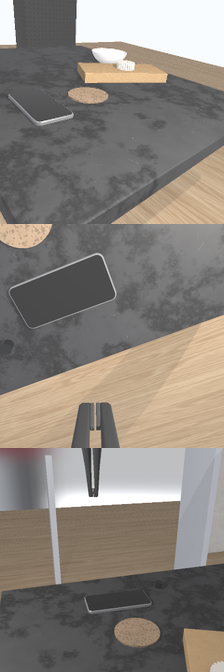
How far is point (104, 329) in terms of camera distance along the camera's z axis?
0.405 metres

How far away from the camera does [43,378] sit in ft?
1.458

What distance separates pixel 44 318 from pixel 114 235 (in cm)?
16.2

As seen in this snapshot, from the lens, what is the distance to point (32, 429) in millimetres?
1505

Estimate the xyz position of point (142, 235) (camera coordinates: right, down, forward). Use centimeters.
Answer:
(4.1, -13.9, 34.0)

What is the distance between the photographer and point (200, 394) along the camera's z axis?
1.430 metres

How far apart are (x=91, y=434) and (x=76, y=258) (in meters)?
1.403

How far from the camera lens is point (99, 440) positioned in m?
1.577

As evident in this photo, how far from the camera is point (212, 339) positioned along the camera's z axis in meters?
1.264

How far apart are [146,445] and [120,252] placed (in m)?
1.528

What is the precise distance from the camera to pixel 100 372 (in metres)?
1.325

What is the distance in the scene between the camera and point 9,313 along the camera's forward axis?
0.382 metres

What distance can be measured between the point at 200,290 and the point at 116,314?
0.133 m

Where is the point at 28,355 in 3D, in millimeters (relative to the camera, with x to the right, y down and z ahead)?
(-146, 34, 420)

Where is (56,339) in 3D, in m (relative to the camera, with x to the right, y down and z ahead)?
(-0.093, 0.006, 0.408)

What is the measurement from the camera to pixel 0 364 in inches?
16.76
